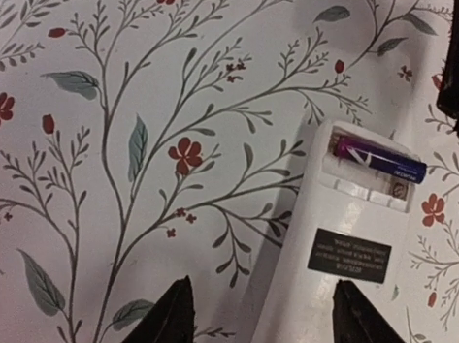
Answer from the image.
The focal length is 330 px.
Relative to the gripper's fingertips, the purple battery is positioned 42 millimetres right, 16 millimetres up and 62 millimetres forward.
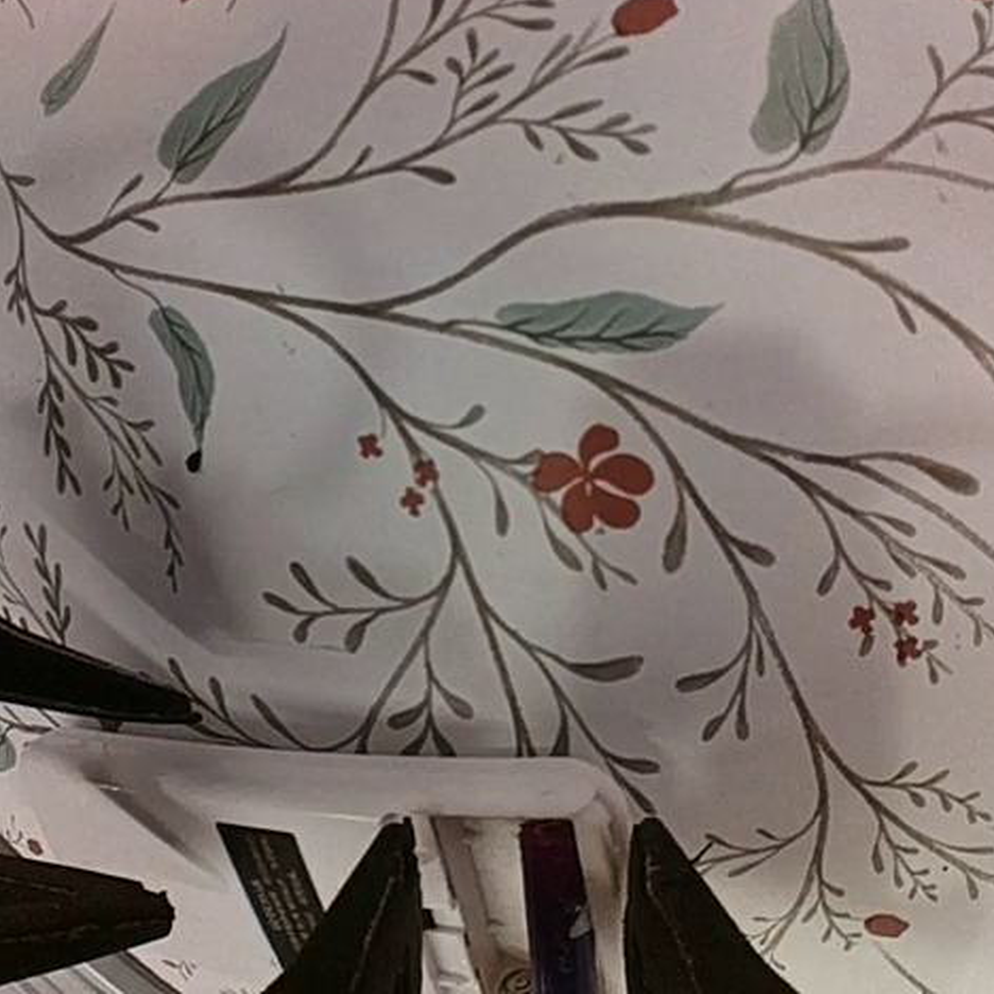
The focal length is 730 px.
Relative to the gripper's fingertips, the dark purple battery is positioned 6 millimetres right, 12 millimetres down and 8 millimetres back.
